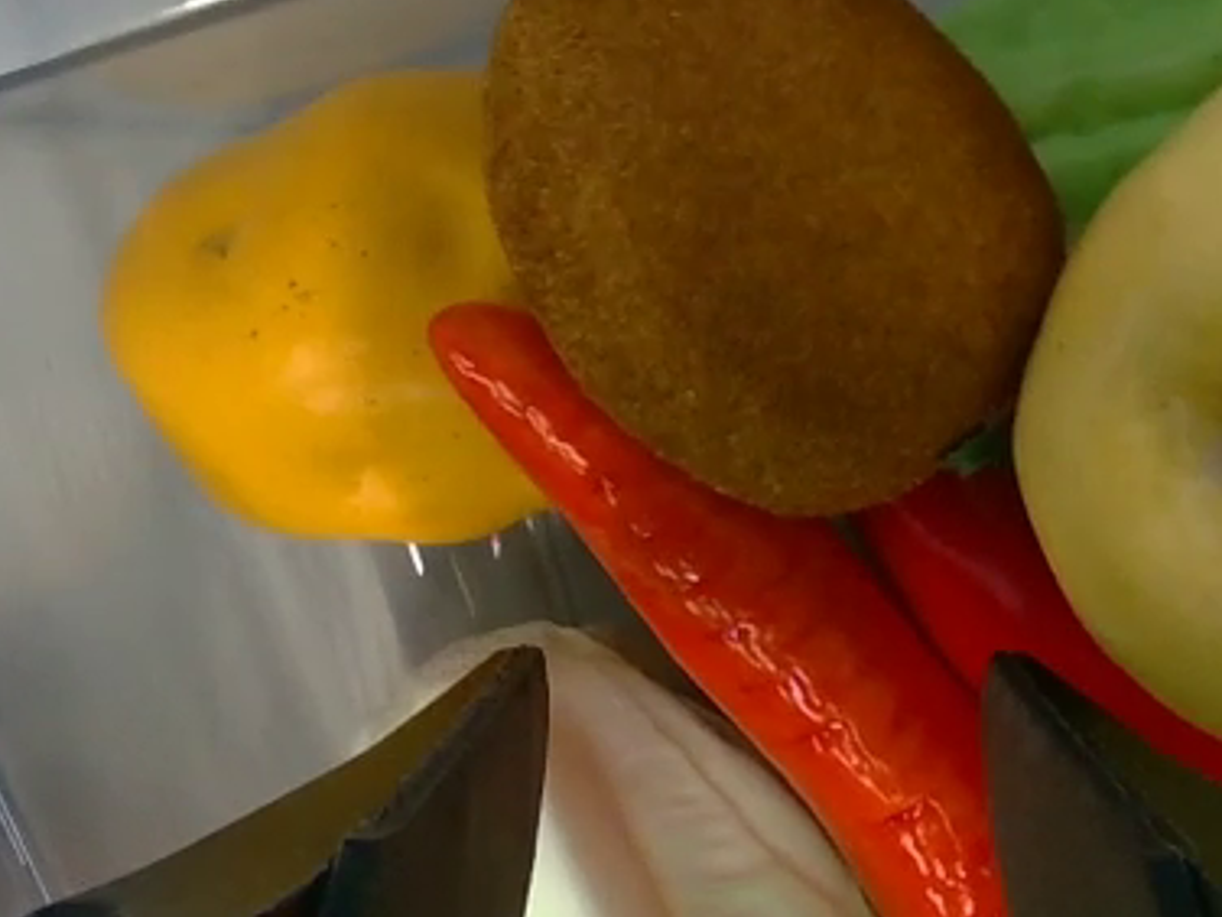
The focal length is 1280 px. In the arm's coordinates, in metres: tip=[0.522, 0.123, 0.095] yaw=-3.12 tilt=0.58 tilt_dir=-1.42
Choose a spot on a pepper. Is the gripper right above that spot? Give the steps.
Pepper: pixel (755, 599)
Going straight down, the gripper lands at: (767, 635)
Error right in the picture ~ -0.002 m
Error up in the picture ~ 0.004 m
Picture right, in the arm's axes = (cos(yaw), sin(yaw)) = (cos(-3.12), sin(-3.12)) = (-1.000, -0.022)
Picture up, in the arm's axes = (-sin(yaw), cos(yaw)) = (0.022, -1.000)
Move = error right * picture right + error up * picture up = -0.002 * (-1.000, -0.022) + 0.004 * (0.022, -1.000) = (0.002, -0.004) m
Target = tip + move = (0.522, 0.123) + (0.002, -0.004) = (0.524, 0.119) m
Distance to move = sqrt(0.002**2 + (-0.004)**2) = 0.004 m
Lined up (within 0.02 m)? 0.004 < 0.02, so yes
